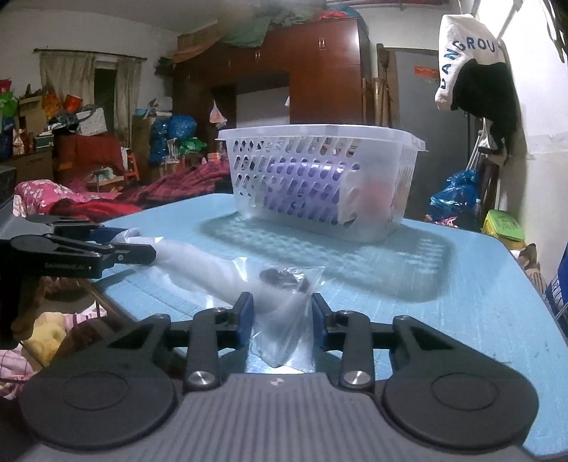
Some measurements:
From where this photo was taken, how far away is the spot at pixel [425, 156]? About 228.3 centimeters.
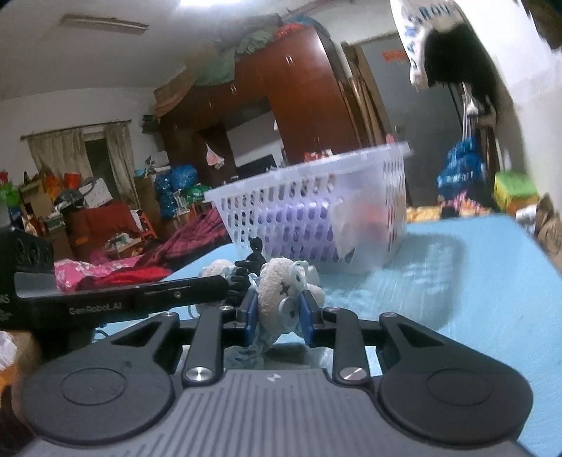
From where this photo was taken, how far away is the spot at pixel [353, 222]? About 26.3 centimeters.
